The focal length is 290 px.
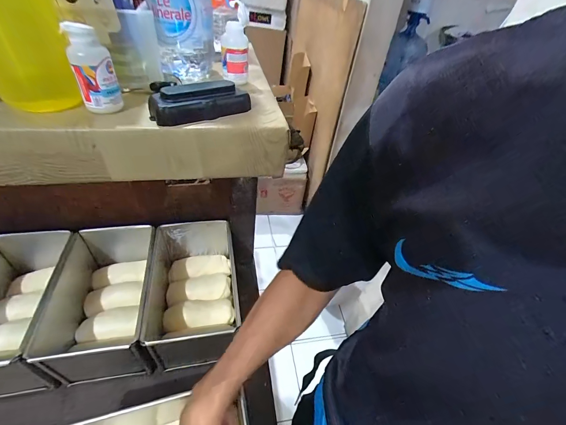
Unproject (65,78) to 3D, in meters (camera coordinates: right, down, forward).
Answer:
(-0.238, -0.146, 0.313)

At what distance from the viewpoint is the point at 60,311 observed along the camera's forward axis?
0.545 metres

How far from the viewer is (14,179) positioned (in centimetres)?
29.0

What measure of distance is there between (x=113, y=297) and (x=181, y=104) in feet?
1.539

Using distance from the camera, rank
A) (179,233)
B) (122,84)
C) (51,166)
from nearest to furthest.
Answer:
1. (51,166)
2. (122,84)
3. (179,233)

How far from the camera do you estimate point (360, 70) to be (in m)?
1.189

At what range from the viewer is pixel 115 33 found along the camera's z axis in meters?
0.319

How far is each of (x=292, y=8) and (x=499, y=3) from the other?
1147 mm

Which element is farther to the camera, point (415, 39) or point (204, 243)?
point (415, 39)

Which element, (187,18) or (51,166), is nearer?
(51,166)

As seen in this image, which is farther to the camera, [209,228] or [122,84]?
[209,228]

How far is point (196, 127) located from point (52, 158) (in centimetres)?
14.4

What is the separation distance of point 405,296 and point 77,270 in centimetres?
60.0

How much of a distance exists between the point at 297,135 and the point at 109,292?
1.334 metres

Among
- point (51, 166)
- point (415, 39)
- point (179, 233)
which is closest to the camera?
point (51, 166)

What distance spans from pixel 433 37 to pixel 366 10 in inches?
27.89

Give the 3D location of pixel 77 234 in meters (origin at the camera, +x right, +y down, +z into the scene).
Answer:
(-0.410, 0.044, 0.570)

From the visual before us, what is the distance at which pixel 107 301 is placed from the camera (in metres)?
0.575

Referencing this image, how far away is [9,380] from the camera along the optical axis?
1.551ft

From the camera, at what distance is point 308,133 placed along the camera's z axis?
168.0 cm

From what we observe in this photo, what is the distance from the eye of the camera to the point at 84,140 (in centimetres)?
27.9

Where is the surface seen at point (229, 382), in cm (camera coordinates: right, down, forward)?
(-6.7, 21.2, 35.6)

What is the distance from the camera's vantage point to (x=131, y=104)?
357 millimetres
